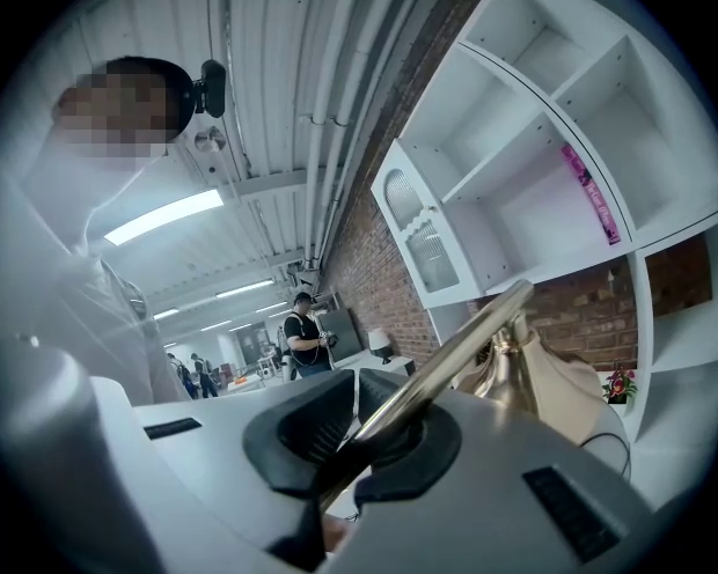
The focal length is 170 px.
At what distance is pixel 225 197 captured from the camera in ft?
4.382

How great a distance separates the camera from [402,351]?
1737 millimetres

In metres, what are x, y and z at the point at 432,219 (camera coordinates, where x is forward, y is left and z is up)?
(0.556, -0.256, 0.234)

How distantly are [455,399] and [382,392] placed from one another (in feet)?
0.117

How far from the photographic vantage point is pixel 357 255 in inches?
81.82

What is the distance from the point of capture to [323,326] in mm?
2707

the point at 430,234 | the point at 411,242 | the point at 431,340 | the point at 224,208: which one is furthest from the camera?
the point at 224,208

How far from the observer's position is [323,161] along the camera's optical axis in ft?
4.655

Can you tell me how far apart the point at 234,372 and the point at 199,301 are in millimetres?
1626

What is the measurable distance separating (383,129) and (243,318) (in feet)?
12.668

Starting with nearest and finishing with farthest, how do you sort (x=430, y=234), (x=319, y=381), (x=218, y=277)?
(x=319, y=381)
(x=430, y=234)
(x=218, y=277)

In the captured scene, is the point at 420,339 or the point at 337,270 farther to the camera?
the point at 337,270

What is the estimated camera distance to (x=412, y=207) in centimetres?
63.4

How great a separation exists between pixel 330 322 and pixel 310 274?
140.6 centimetres

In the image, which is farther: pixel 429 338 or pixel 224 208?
pixel 224 208

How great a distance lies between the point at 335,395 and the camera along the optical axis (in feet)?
0.283

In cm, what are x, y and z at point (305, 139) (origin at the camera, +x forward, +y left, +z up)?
(129.8, 50.4, 138.5)

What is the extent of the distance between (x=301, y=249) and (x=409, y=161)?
321.7 cm

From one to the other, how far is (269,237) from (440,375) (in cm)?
310.6

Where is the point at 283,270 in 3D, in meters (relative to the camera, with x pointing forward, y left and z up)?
(3.538, 1.619, 0.354)

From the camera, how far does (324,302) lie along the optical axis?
12.066 feet

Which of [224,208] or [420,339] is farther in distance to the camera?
[224,208]

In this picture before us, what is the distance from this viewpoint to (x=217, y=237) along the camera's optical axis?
2.065 meters
